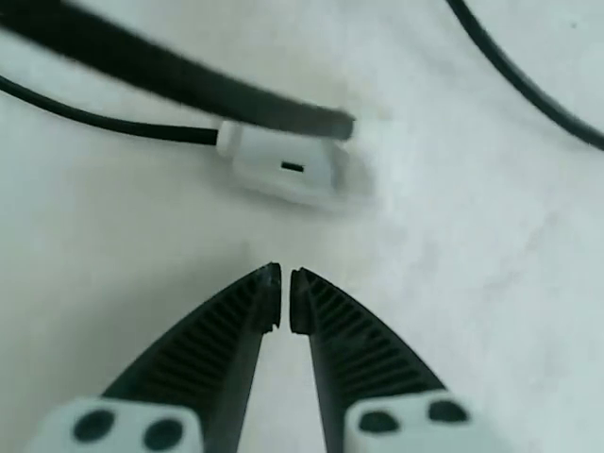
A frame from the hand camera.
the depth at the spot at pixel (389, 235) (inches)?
5.5 in.

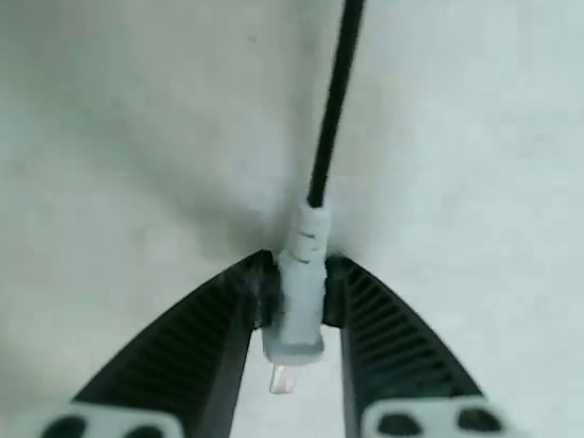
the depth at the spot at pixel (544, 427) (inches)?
5.9 in.

